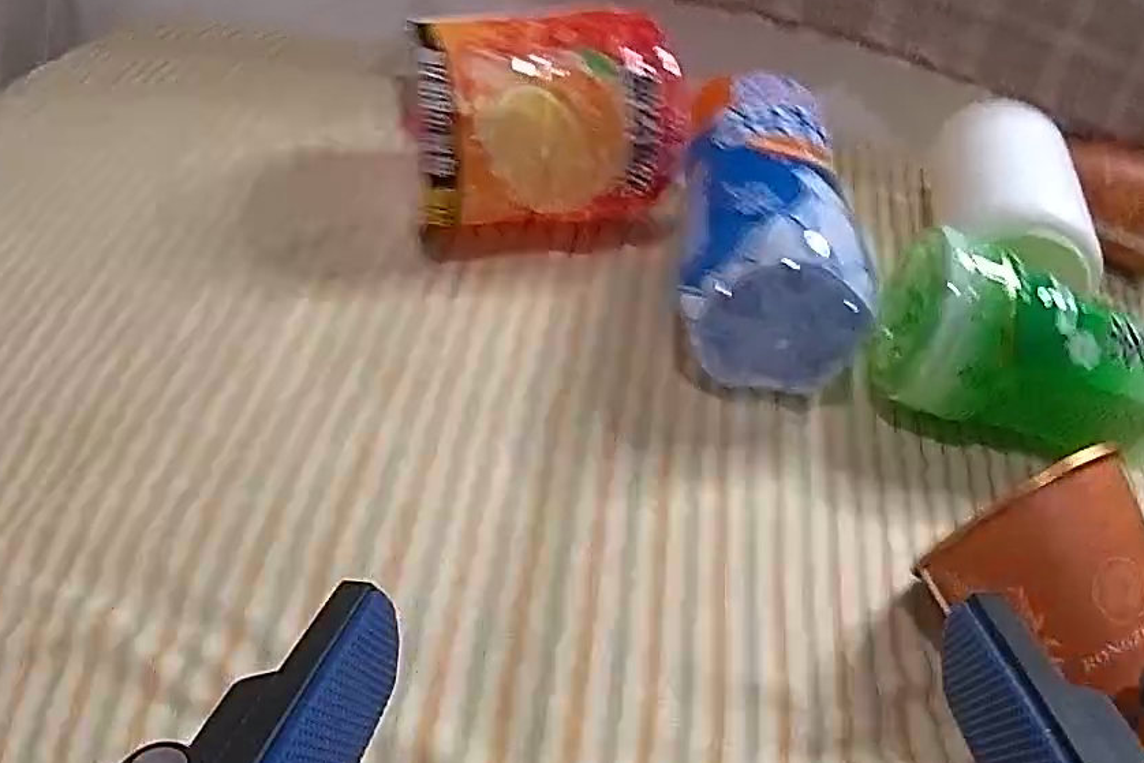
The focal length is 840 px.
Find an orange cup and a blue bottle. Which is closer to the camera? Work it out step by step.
Orange cup: at (1070, 553), depth ~ 19.6 cm
Blue bottle: at (776, 264), depth ~ 24.6 cm
Depths: 19.6 < 24.6
Closer: orange cup
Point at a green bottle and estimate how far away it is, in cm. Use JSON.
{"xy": [980, 337], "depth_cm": 25.9}
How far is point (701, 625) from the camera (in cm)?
22.5
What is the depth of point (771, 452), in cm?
27.3
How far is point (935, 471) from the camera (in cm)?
28.4
